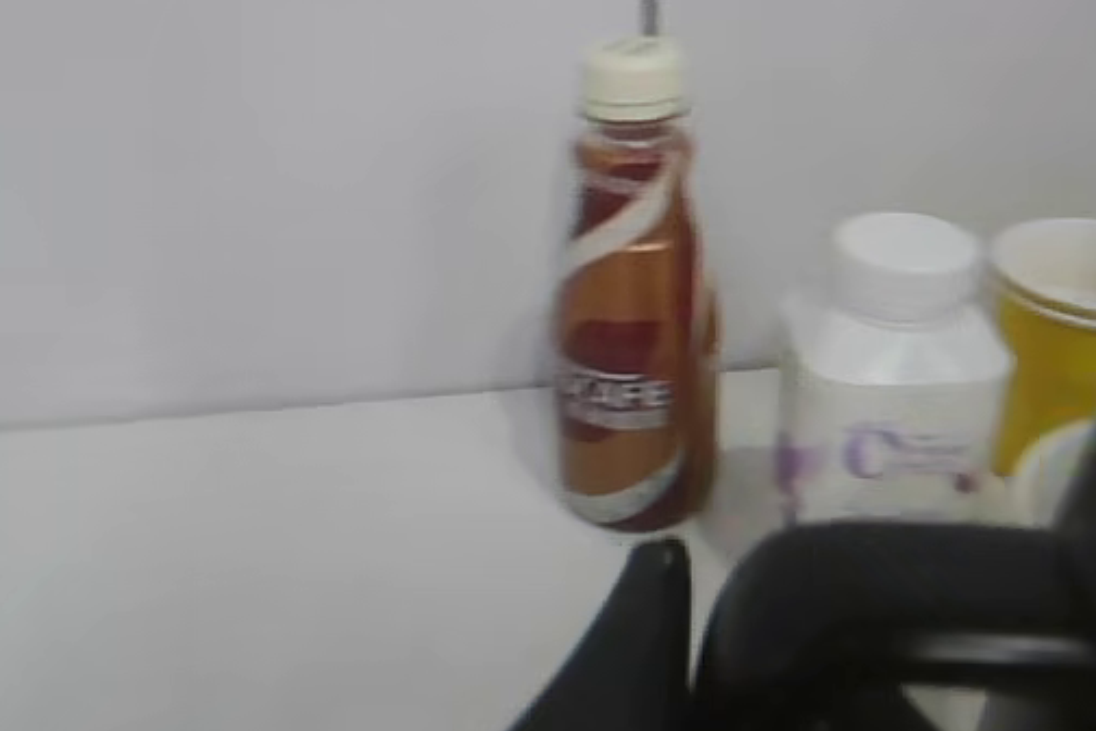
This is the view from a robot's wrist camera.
Q: Jaw opening for the bottle @ column 636, row 305, in inches? Just the number.
A: 2
Q: How long would the bottle @ column 636, row 305 be if I held it up to a ruler, in inches? Just the number.
A: 6
Q: Estimate how far from the lens the bottle @ column 636, row 305 is. Report lengths in inches. Just the number.
A: 13
